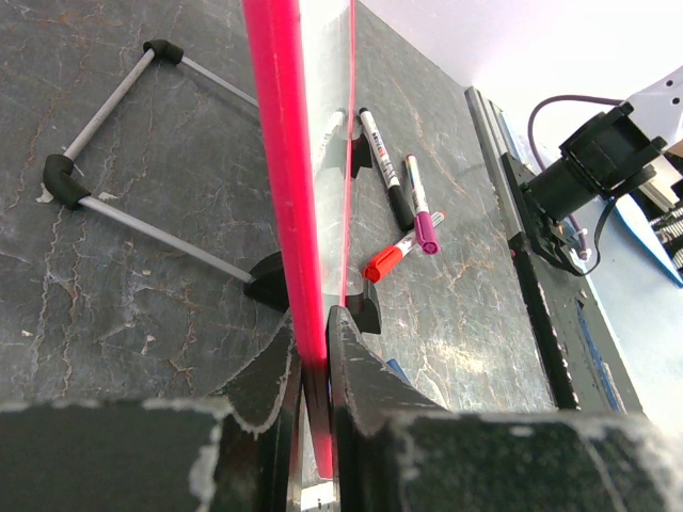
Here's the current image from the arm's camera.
<question>What is the depth value of the surface at column 379, row 210?
a. 134 millimetres
b. 354 millimetres
c. 82 millimetres
d. 217 millimetres</question>
<answer>b</answer>
<question>For the surface at column 626, row 376 and the surface at column 384, row 266, which is farther from the camera?
a. the surface at column 626, row 376
b. the surface at column 384, row 266</question>
<answer>a</answer>
<question>When you look at this picture and think about how far things are from the camera, which would you say is nearer, the surface at column 625, row 154 or the surface at column 407, row 211?
a. the surface at column 625, row 154
b. the surface at column 407, row 211</question>
<answer>b</answer>
<question>What's the depth of the surface at column 540, row 379 in this frame?
a. 211 millimetres
b. 362 millimetres</question>
<answer>b</answer>
